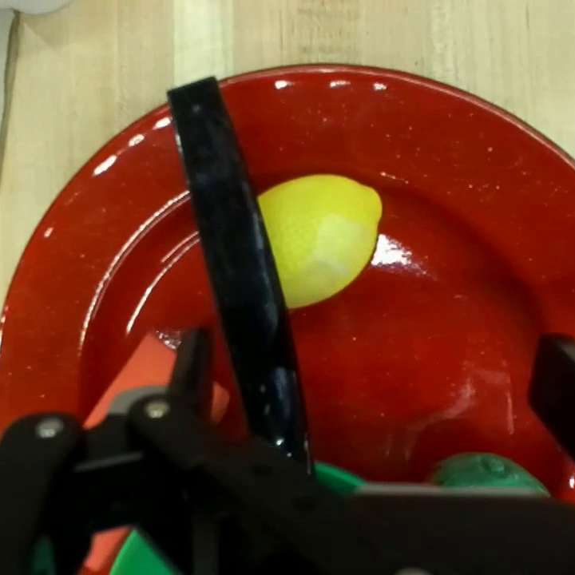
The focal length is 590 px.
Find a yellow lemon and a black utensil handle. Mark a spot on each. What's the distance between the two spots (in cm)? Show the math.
Yellow lemon: at (327, 240), depth ≈ 20.3 cm
Black utensil handle: at (243, 272), depth ≈ 16.5 cm
Gap across the image ≈ 3.0 cm
Depth gap = 20.3 − 16.5 = 3.8 cm
Distance = √(gap across the image² + depth gap²) = √(3.0² + 3.8²) = 4.8 cm
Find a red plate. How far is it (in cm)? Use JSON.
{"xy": [475, 136], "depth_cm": 20.6}
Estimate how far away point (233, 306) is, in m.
0.166
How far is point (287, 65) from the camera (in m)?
0.238
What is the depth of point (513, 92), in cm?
21.8
